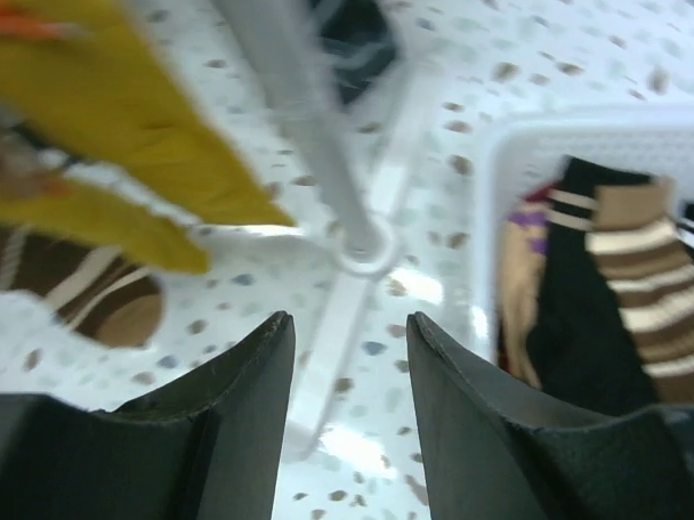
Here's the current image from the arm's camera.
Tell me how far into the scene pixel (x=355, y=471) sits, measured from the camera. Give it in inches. approx. 14.8 inches
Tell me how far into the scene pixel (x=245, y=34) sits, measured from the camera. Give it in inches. approx. 4.7 inches
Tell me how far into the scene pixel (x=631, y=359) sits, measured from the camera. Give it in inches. approx. 12.1 inches
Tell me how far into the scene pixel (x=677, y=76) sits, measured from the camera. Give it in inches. approx. 15.8 inches
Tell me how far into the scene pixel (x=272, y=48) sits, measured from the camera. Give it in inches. approx. 5.0 inches
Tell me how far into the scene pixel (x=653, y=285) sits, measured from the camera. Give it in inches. approx. 12.8 inches
